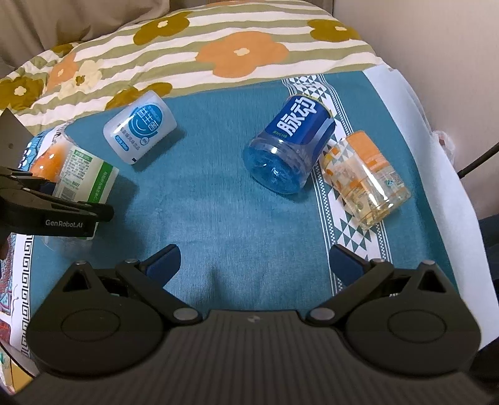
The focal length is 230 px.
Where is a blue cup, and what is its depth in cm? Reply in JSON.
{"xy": [292, 146], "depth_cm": 18.2}
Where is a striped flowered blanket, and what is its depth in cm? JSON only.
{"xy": [218, 47], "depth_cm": 63.4}
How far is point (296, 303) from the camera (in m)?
0.184
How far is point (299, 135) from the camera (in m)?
0.187
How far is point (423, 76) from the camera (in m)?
0.553
